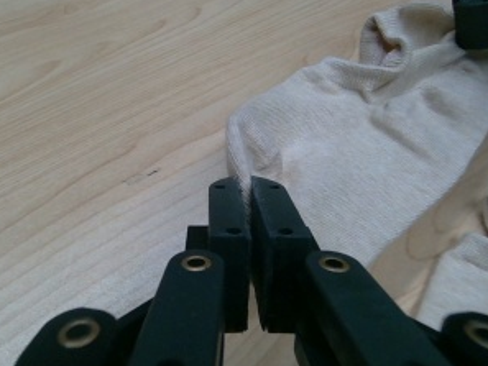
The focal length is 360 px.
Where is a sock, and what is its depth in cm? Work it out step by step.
Position in the image: (363, 133)
Endpoints: (322, 63), (442, 193)
Span in the image = sqrt((442 - 322)^2 + (193 - 63)^2) = 177 px
Physical span: about 7.8 cm
Depth = focal length * physical span / span in the image = 360 * 7.8 / 177 = 15.9 cm
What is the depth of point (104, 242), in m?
0.15
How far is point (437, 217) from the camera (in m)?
0.17
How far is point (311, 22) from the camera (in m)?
0.27
